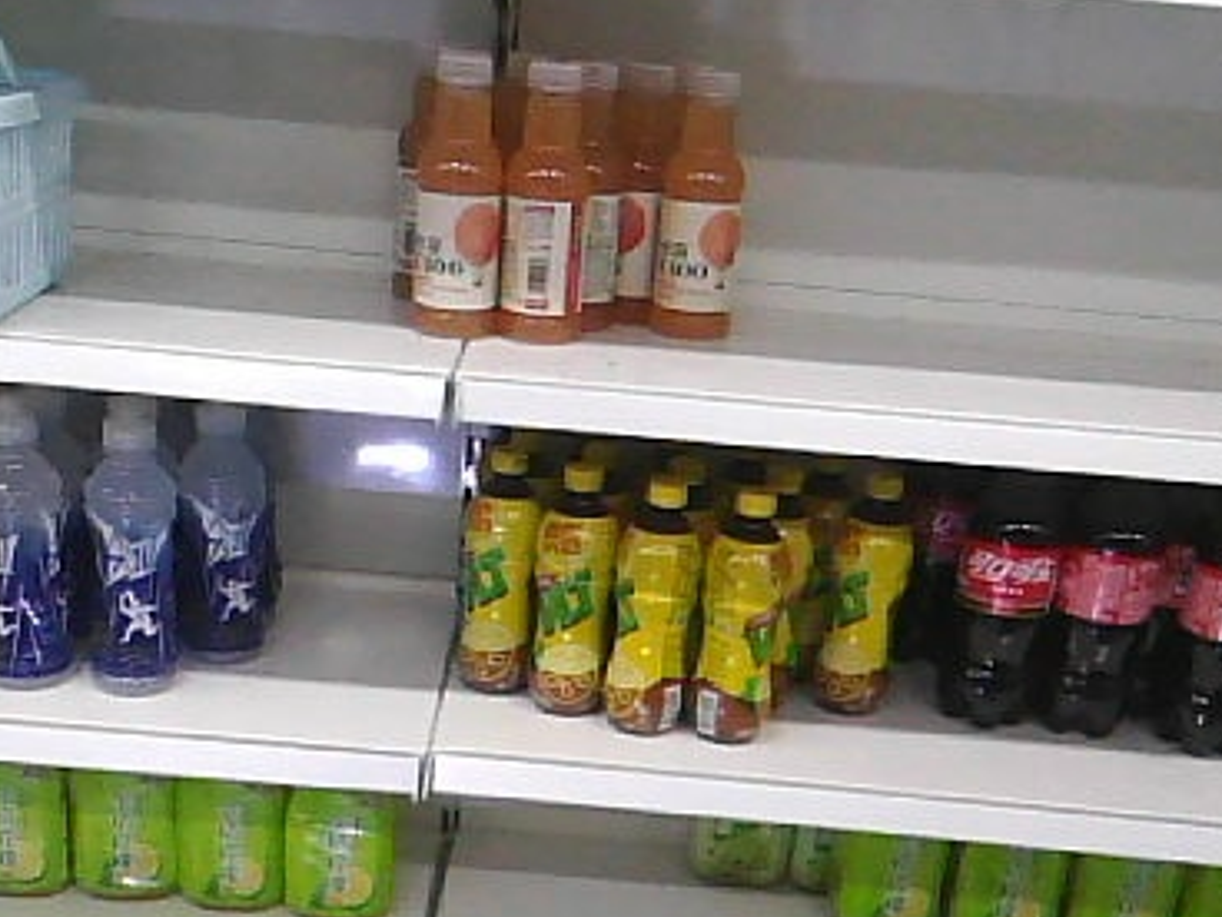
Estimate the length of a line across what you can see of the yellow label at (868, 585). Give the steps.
True size ≈ 11.9 cm
Edge pixels: (854, 674), (879, 526)
Apparent size = √((879 - 854)² + (674 - 526)²) = 150 px
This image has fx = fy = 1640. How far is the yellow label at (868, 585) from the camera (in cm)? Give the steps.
Depth = focal length × true size / apparent size = 1640 × 11.9 / 150 = 130.1 cm
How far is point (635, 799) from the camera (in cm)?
121.3
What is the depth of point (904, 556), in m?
1.254
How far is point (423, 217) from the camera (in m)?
1.126
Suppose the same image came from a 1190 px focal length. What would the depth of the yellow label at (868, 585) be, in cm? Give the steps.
Depth = focal length × true size / apparent size = 1190 × 11.9 / 150 = 94.4 cm
